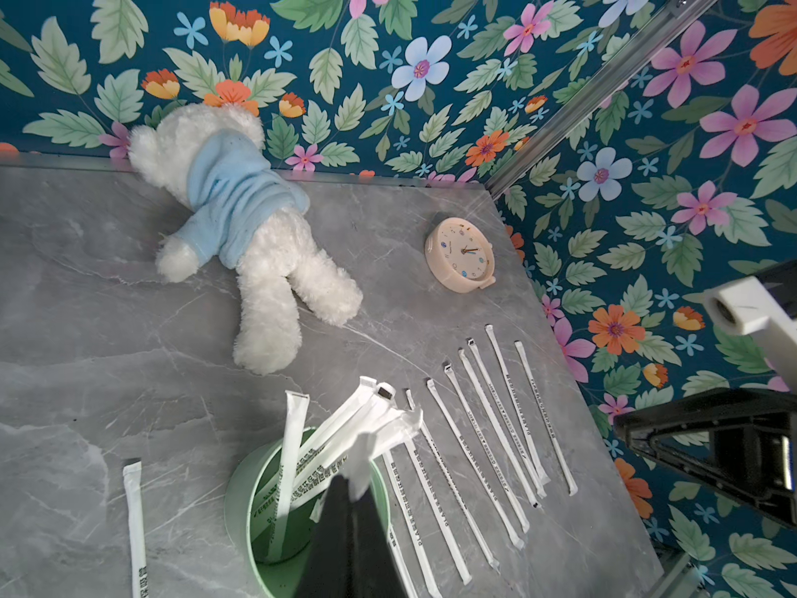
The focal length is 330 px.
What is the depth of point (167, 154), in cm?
36.0
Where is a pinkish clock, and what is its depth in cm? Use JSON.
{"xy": [461, 252], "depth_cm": 59.0}
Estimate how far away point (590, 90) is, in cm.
59.3
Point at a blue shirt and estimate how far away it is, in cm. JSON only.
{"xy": [249, 223], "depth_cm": 35.3}
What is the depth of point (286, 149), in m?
0.507
